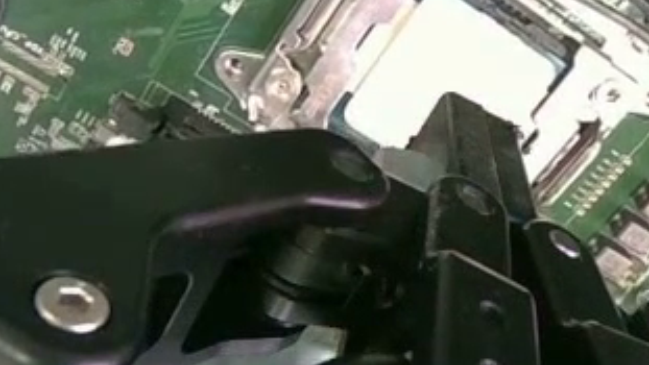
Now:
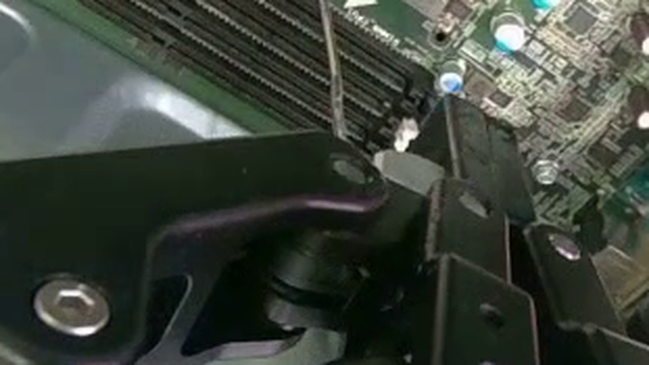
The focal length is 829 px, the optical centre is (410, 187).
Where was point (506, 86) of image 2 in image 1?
hidden
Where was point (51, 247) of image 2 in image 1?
on the gripper
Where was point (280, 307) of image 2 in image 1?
moved
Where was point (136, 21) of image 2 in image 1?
hidden
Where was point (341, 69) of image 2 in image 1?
hidden
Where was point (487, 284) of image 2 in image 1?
on the gripper
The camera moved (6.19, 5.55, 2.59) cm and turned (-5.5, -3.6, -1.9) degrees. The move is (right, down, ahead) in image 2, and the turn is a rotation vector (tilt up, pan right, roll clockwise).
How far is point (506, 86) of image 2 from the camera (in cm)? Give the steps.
Match in image 1: hidden, so can't triangulate
Estimated depth ≈ 23.2 cm
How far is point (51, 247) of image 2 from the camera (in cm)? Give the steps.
Match in image 1: it moves with the camera, so can't triangulate
Estimated depth ≈ 7.5 cm
